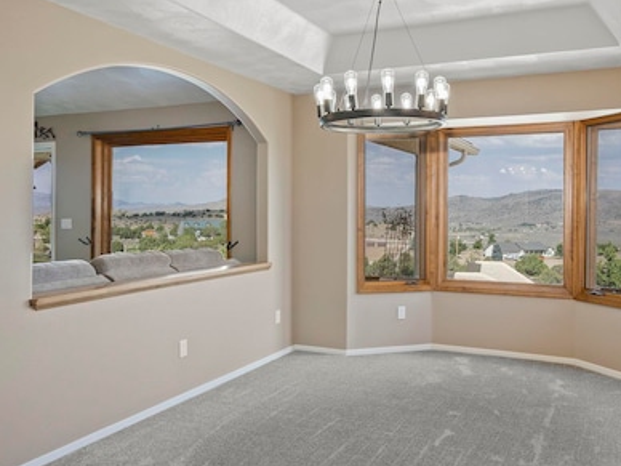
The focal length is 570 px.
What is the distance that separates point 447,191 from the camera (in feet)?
18.2

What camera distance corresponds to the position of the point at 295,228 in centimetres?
567

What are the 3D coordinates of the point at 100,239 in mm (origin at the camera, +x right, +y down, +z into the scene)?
(-2475, 66, 7096)

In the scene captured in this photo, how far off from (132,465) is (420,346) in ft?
10.1

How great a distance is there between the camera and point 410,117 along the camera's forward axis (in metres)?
3.12

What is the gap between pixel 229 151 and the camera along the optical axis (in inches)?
240

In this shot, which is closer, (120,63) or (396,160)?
(120,63)

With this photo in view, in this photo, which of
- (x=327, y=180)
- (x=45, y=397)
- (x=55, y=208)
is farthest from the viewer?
(x=55, y=208)

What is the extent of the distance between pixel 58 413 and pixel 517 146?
428cm

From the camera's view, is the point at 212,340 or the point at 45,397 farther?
the point at 212,340

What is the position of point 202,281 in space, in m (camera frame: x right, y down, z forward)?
(-0.82, 0.37, 4.55)

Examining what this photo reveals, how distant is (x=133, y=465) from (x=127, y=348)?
2.75 feet

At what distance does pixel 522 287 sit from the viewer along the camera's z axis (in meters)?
5.18

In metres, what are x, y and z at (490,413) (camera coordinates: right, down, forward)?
(1.22, 1.22, 3.79)

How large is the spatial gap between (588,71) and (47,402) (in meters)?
4.46

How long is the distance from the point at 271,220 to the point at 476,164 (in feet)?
6.76

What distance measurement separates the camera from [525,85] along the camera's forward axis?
4690 millimetres

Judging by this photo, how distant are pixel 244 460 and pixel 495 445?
144cm

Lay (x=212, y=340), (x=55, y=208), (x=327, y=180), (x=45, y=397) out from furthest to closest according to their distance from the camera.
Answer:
(x=55, y=208) → (x=327, y=180) → (x=212, y=340) → (x=45, y=397)

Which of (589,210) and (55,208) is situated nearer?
(589,210)

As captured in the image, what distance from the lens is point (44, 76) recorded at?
3.27 metres

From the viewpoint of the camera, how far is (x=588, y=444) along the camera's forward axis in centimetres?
326

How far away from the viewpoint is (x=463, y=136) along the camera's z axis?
545cm
